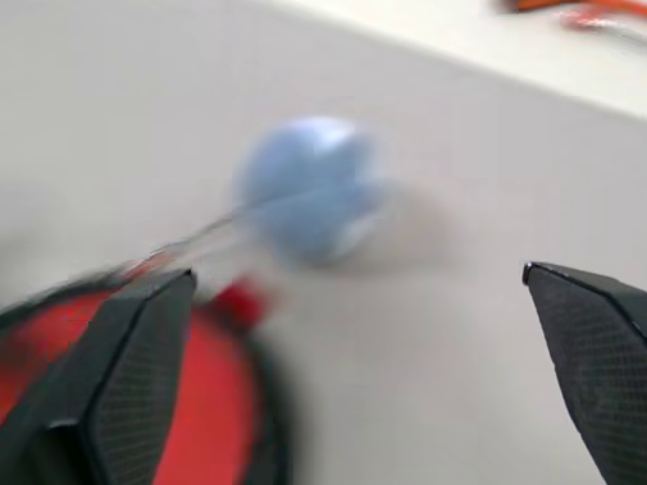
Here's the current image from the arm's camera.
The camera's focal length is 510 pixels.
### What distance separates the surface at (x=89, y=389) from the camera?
Roughly 6.3 cm

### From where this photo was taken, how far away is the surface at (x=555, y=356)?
Roughly 9.8 cm

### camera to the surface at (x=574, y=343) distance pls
Roughly 9.0 cm

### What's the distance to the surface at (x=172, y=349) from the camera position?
Roughly 8.9 cm

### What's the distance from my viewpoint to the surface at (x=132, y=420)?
Roughly 7.1 cm

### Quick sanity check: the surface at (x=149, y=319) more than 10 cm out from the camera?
No

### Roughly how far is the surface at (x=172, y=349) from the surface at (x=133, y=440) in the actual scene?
Roughly 2.0 cm

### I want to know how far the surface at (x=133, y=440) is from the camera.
Roughly 7.1 cm

